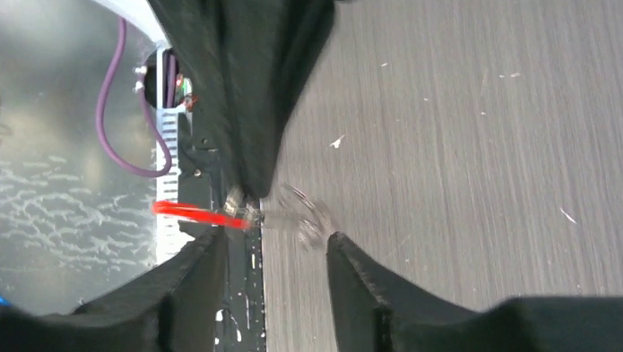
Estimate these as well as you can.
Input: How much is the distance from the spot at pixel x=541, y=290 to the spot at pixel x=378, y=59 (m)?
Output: around 0.343 m
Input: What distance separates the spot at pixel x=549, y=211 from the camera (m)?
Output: around 0.488 m
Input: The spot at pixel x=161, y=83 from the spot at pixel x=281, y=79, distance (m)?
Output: around 0.416 m
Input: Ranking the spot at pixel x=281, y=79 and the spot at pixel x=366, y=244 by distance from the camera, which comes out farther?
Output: the spot at pixel x=366, y=244
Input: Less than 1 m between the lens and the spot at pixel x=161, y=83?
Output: yep
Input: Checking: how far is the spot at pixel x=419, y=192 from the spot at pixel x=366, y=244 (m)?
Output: around 0.092 m
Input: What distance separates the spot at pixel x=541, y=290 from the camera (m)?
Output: around 0.472 m
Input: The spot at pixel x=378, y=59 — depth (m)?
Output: around 0.511 m
